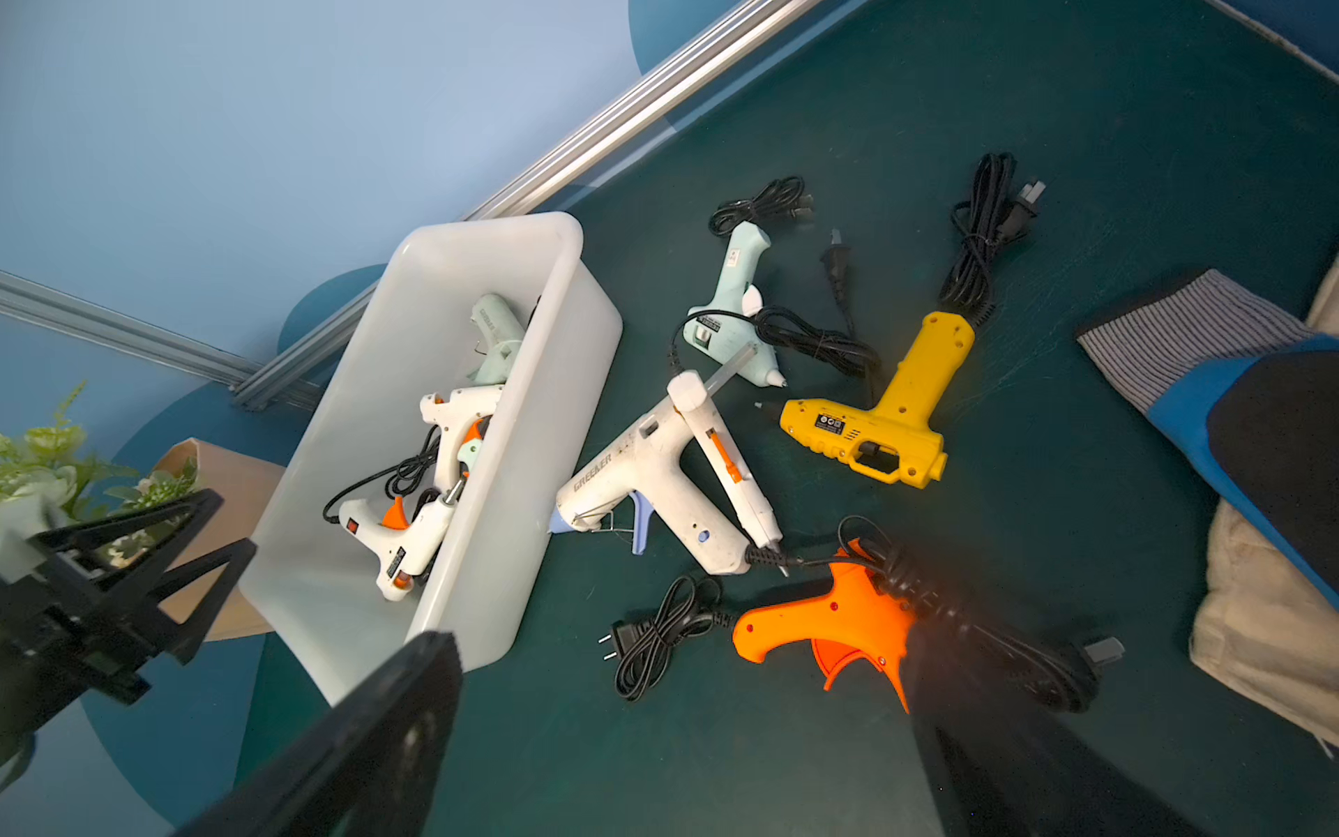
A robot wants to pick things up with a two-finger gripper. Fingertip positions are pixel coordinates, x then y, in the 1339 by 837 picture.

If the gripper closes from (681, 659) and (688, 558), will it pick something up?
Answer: No

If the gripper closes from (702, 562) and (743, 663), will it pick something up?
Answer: No

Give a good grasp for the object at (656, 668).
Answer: [[657, 578], [690, 666]]

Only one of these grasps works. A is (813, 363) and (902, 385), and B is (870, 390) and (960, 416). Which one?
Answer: B

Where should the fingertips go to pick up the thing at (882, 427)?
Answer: [[862, 393], [964, 422]]

